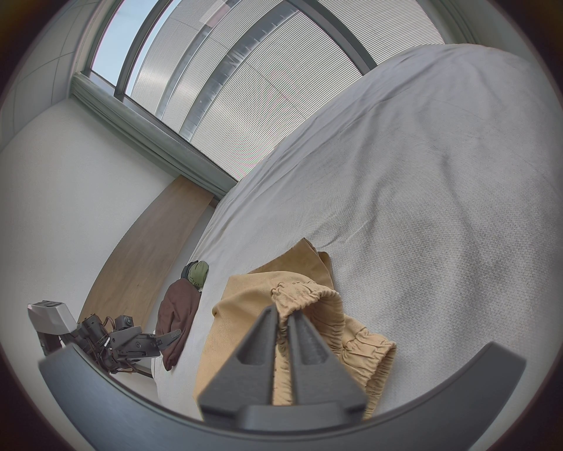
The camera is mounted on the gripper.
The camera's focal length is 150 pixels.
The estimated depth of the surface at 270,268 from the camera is 0.197 metres.
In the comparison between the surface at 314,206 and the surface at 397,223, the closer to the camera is the surface at 397,223.
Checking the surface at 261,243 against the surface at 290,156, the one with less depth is the surface at 261,243.
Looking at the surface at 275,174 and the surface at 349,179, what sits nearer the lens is the surface at 349,179.
